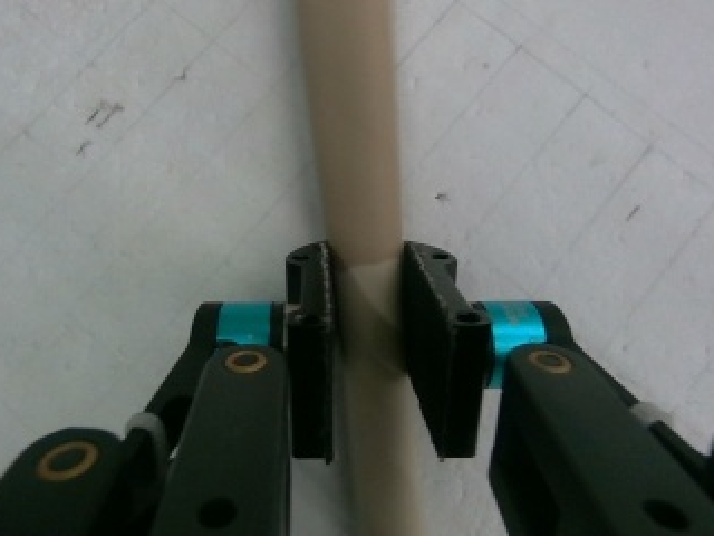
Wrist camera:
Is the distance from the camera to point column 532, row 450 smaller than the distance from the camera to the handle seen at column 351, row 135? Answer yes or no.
Yes
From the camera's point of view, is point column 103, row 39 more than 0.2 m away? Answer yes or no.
No
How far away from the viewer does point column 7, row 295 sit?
Maybe 0.105 m.
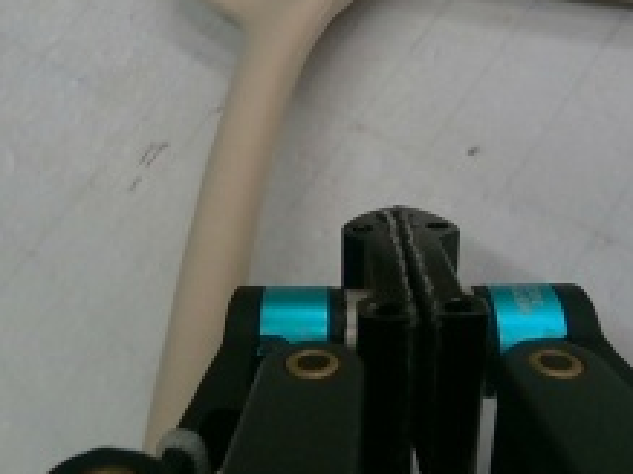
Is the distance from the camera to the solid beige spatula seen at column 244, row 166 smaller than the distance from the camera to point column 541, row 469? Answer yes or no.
No
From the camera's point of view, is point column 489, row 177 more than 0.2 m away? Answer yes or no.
No
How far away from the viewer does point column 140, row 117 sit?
Maybe 0.174 m.
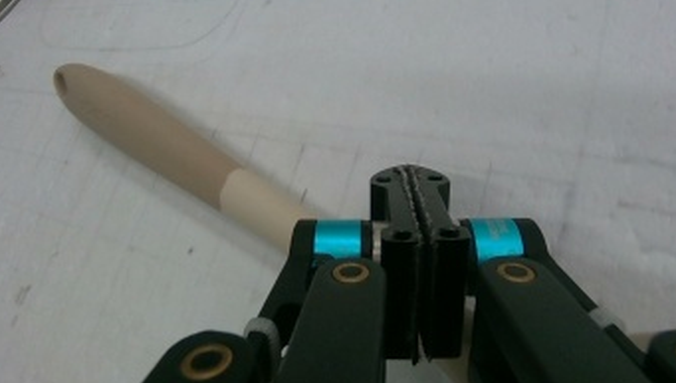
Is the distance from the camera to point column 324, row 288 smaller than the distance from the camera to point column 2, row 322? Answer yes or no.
Yes
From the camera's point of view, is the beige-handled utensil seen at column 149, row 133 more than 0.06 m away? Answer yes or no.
Yes
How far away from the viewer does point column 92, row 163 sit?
Maybe 0.183 m.
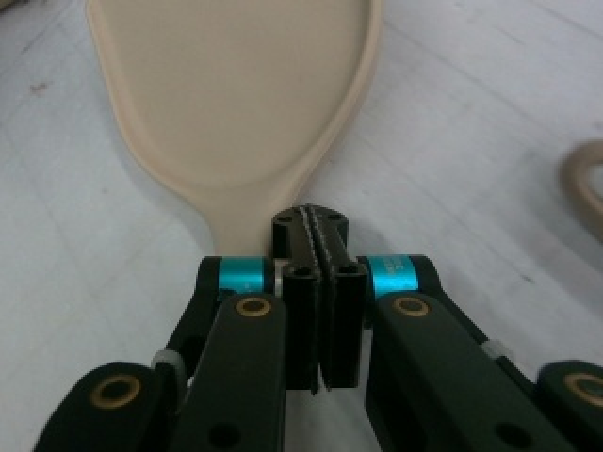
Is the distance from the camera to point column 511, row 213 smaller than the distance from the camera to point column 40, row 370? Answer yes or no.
Yes
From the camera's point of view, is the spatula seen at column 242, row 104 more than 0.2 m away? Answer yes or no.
No
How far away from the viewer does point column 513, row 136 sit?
Maybe 0.106 m.
